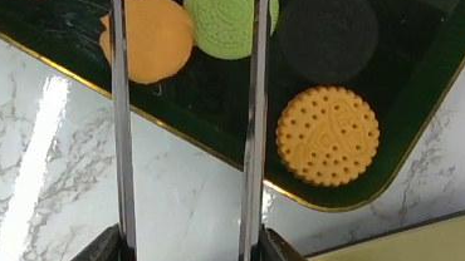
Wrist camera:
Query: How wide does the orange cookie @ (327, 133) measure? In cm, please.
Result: Approximately 4.7 cm
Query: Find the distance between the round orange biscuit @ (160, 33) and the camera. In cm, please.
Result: Approximately 21.9 cm
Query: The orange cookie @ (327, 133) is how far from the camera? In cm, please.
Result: Approximately 22.9 cm
